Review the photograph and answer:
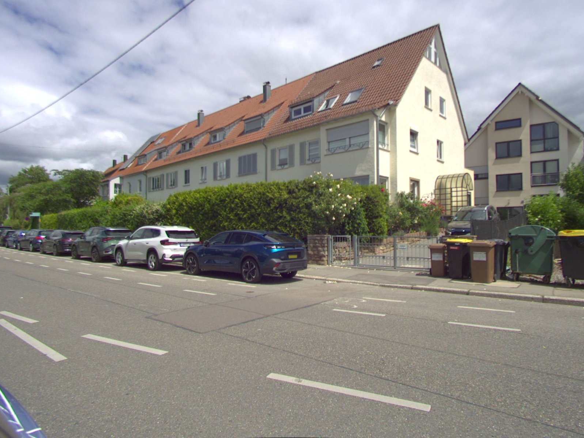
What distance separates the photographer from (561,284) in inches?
356

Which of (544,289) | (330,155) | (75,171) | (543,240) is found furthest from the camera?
(75,171)

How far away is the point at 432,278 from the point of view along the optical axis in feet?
33.7

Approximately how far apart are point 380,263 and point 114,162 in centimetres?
6644

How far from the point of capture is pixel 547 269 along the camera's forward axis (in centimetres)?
910

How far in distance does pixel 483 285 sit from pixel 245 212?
989 centimetres

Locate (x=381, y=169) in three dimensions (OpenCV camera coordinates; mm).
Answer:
(4757, -2565, 19260)

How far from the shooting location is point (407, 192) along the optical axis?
20.3 m

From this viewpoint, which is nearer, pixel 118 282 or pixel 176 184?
pixel 118 282

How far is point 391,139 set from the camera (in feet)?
64.8

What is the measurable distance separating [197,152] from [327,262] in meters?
23.7

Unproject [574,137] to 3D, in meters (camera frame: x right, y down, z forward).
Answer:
(22.55, -6.31, 28.99)

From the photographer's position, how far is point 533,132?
30.2 meters

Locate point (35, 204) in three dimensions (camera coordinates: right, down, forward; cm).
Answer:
(-2699, -149, 3841)

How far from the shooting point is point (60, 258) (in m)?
19.5

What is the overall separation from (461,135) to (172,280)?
78.9ft

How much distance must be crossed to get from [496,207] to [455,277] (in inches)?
983

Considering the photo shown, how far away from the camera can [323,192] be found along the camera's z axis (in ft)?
45.8

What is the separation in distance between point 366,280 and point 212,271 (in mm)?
4680

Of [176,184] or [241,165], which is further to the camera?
[176,184]

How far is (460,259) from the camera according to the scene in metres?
9.90

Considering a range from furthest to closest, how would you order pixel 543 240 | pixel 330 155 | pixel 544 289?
pixel 330 155
pixel 543 240
pixel 544 289

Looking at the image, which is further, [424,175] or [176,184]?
[176,184]
